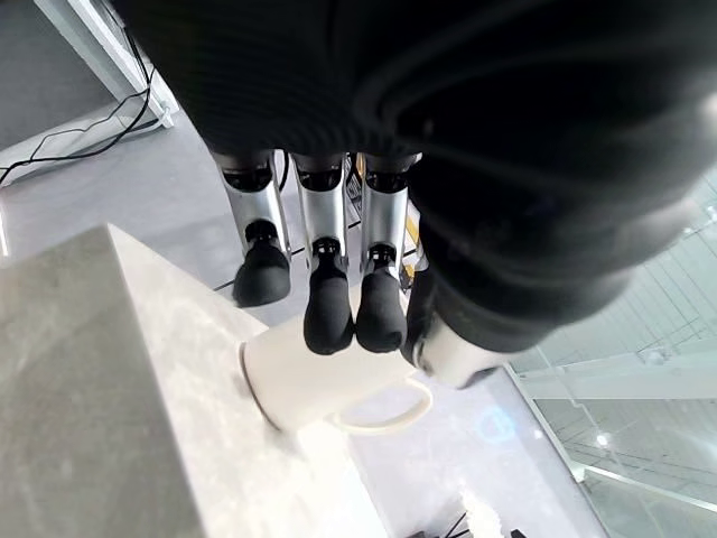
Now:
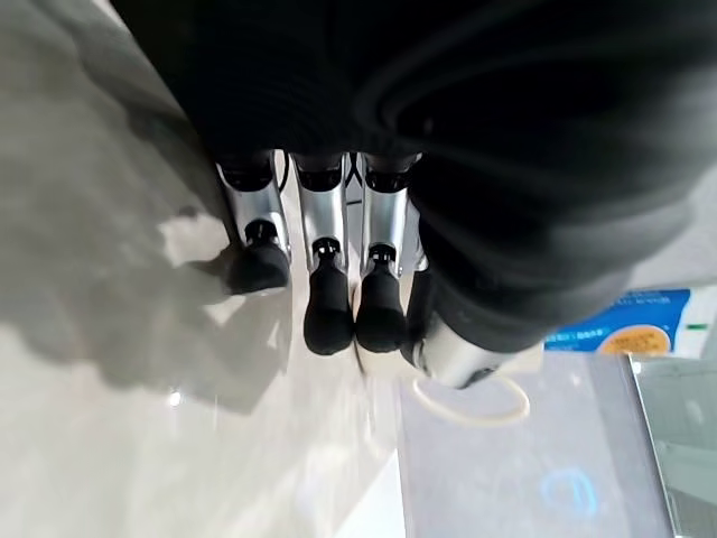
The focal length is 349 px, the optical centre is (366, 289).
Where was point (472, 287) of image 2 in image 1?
on the gripper
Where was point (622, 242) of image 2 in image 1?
on the gripper
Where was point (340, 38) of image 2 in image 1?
on the gripper
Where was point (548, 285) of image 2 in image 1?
on the gripper
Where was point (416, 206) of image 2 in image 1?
on the gripper
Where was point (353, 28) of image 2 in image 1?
on the gripper
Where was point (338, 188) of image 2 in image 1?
on the gripper
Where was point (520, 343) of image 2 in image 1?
on the gripper
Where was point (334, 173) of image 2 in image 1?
on the gripper
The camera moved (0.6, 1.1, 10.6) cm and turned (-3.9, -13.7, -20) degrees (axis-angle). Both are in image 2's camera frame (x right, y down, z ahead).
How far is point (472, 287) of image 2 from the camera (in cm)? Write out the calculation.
In image 1: it moves with the camera, so can't triangulate
Depth by eye ≈ 7.4 cm
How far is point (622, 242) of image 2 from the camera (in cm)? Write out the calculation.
In image 1: it moves with the camera, so can't triangulate
Depth by eye ≈ 5.7 cm
